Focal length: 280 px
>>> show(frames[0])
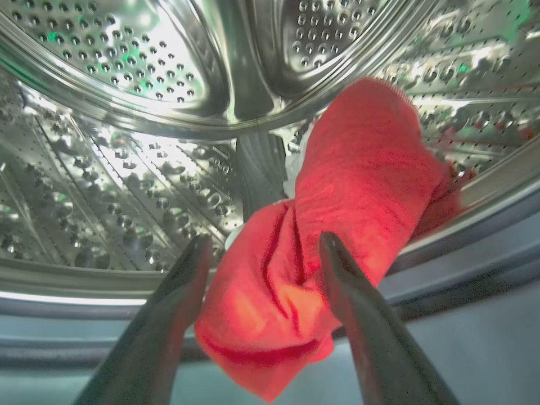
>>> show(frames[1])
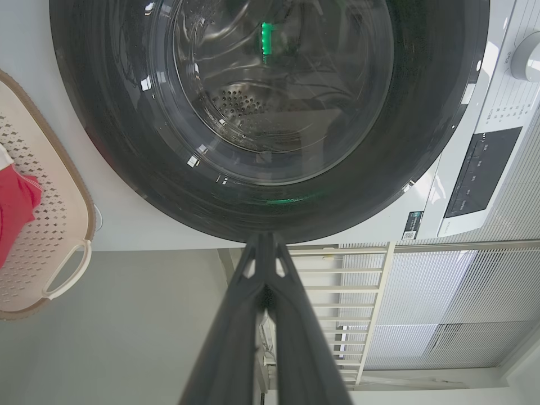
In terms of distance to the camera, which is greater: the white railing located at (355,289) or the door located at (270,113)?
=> The white railing.
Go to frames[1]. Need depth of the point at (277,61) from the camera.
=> 14.2in.
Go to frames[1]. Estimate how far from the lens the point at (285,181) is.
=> 16.4in.
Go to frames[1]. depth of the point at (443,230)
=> 19.7in.
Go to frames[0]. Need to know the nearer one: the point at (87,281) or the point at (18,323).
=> The point at (18,323).
